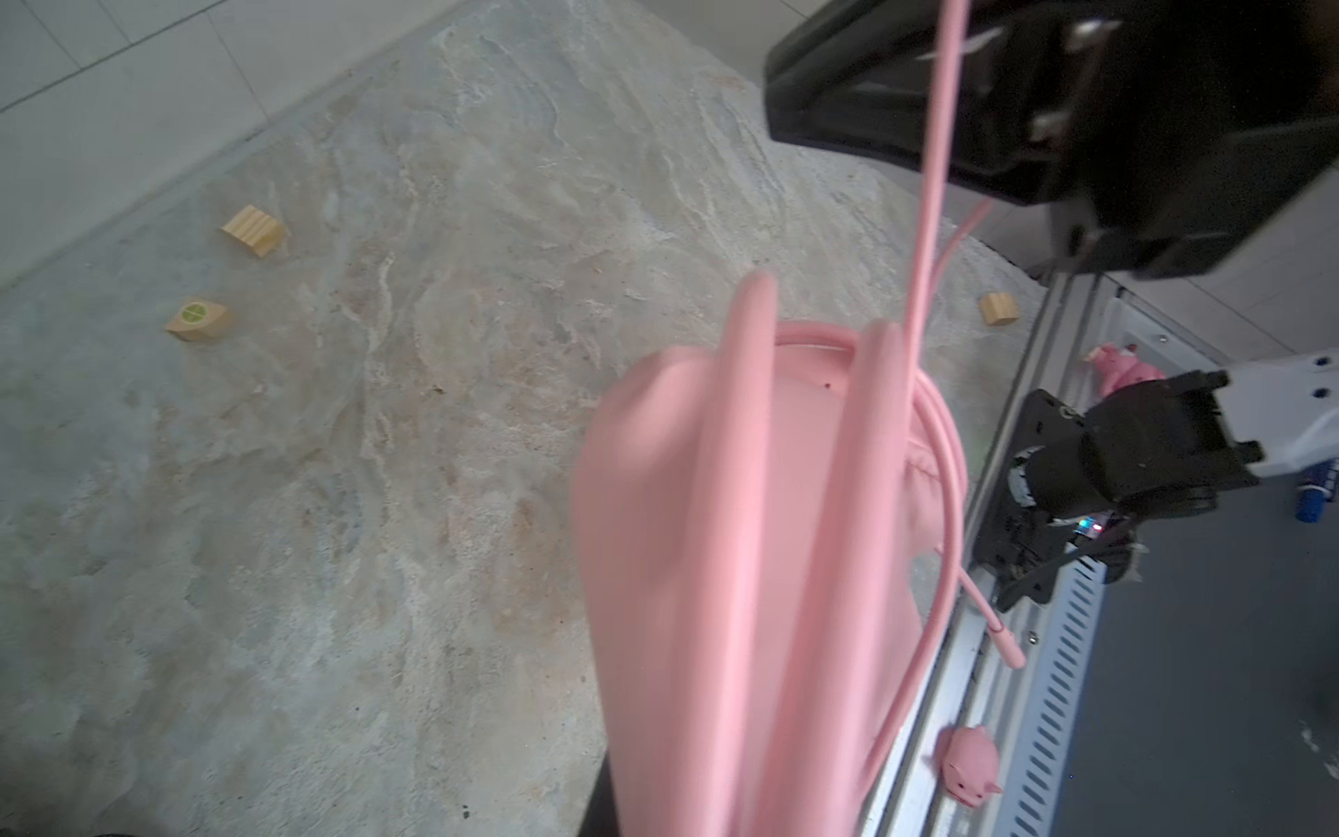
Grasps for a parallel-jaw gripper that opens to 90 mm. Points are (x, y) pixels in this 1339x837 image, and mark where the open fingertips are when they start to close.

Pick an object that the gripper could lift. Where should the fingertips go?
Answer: [[223, 246], [296, 229]]

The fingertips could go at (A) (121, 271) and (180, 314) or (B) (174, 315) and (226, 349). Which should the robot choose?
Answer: B

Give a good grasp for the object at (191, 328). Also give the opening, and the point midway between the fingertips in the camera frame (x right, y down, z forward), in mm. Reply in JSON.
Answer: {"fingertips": [[202, 356], [209, 299]], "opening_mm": 48, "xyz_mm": [-341, -86, 362]}

